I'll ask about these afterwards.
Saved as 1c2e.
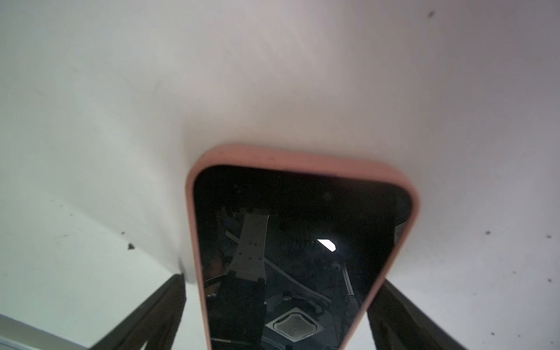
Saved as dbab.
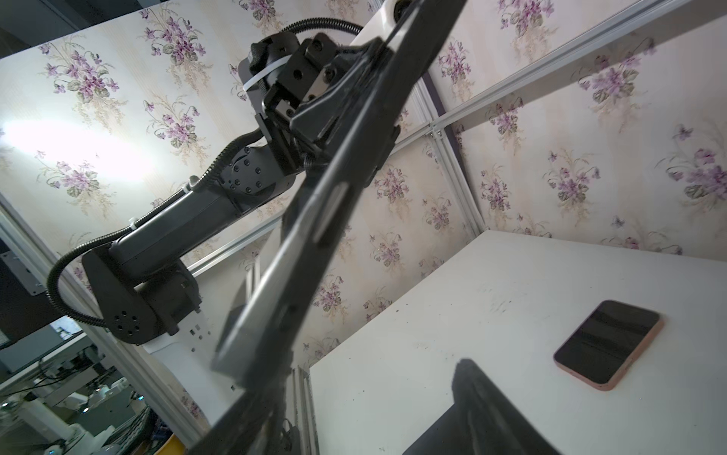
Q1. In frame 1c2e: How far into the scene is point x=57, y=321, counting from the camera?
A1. 124 millimetres

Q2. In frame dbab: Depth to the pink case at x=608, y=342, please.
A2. 377 millimetres

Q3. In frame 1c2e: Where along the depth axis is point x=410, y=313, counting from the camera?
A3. 67 millimetres

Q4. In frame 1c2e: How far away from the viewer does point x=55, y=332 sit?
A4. 131 millimetres

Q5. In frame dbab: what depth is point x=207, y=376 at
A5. 372 millimetres

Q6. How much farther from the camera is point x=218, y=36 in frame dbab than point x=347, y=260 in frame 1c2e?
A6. 579 millimetres

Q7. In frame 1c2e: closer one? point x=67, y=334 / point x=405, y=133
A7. point x=405, y=133

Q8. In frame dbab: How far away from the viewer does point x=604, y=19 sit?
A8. 435 millimetres

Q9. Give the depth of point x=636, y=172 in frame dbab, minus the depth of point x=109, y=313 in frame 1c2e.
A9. 365 millimetres

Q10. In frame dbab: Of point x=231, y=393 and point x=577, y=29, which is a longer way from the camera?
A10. point x=577, y=29

